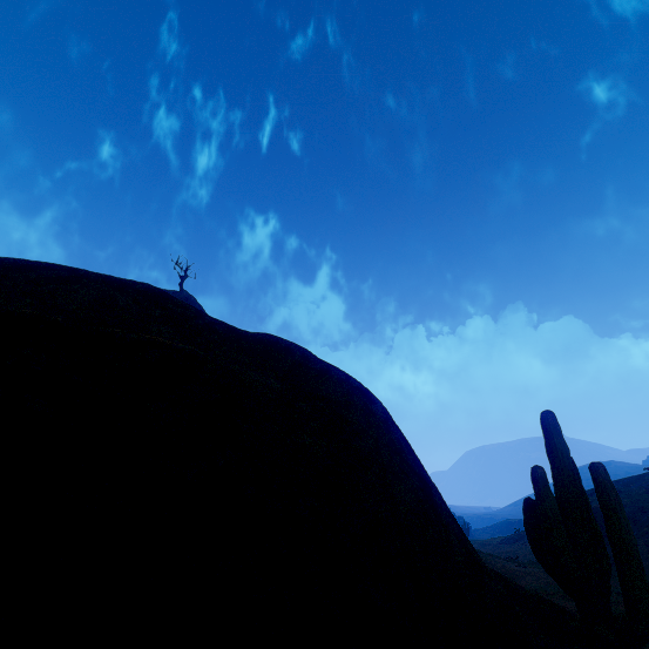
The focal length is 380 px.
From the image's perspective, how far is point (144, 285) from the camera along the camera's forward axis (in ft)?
26.3

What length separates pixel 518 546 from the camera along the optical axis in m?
32.1

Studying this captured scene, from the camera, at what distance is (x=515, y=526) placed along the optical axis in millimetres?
72779

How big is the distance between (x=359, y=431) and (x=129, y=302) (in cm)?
487

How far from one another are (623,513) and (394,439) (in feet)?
14.4

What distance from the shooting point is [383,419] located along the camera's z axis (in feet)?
20.9

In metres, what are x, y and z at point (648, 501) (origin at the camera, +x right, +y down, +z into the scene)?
(22.74, 12.55, 26.94)

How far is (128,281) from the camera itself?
25.9 feet

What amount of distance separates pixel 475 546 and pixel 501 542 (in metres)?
2.61

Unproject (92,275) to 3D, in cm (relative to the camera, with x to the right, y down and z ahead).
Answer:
(-472, -99, 746)

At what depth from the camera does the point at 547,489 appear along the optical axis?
7092mm

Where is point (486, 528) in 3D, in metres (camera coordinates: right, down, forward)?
(33.25, 42.23, 76.88)

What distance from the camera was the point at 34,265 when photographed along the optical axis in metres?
6.60

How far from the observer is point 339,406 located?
227 inches

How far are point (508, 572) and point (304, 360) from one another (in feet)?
53.6

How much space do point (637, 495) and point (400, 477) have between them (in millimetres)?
34978

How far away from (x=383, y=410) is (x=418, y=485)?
152 centimetres

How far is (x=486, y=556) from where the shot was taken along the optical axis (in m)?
18.8
